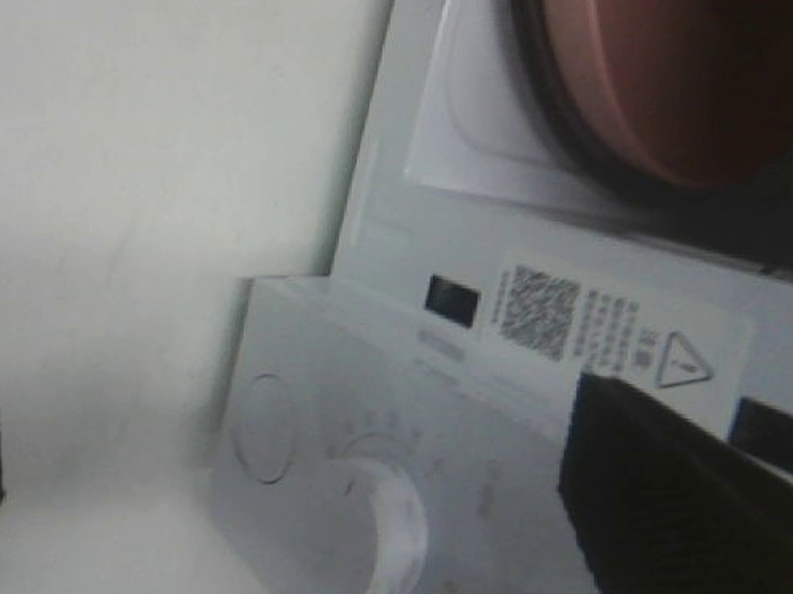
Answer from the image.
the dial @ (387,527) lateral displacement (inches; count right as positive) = +1
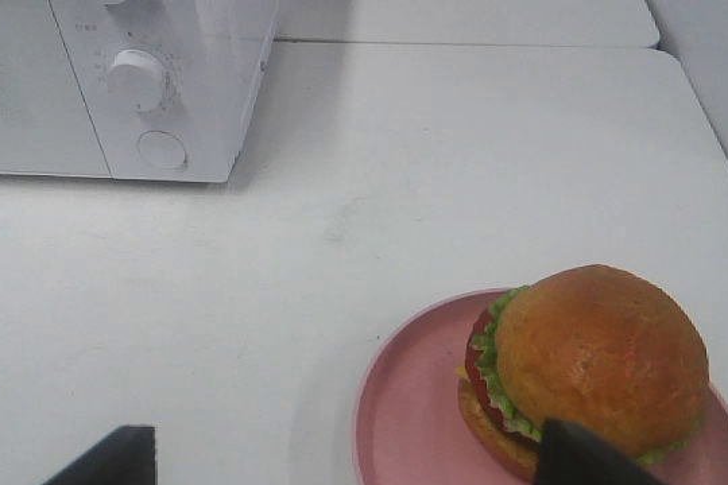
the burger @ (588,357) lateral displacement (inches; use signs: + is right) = +5
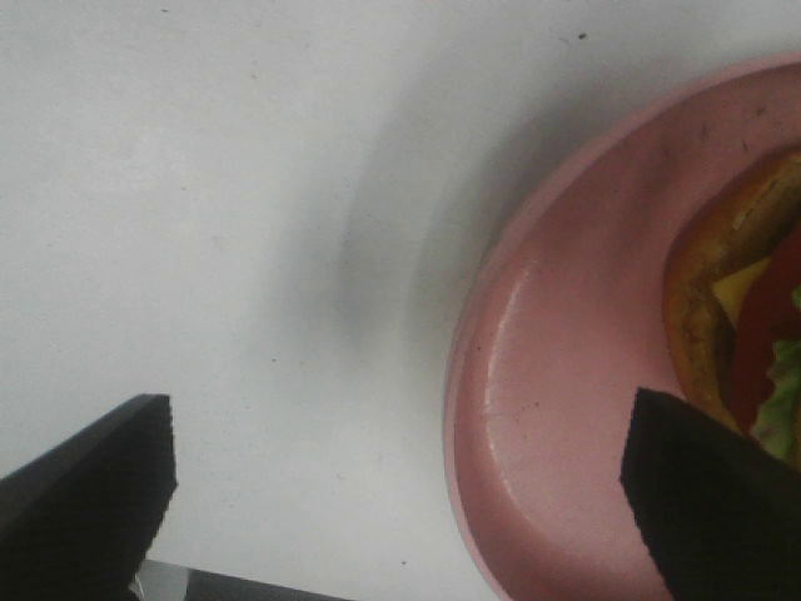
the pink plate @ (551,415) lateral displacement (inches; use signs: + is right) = +2
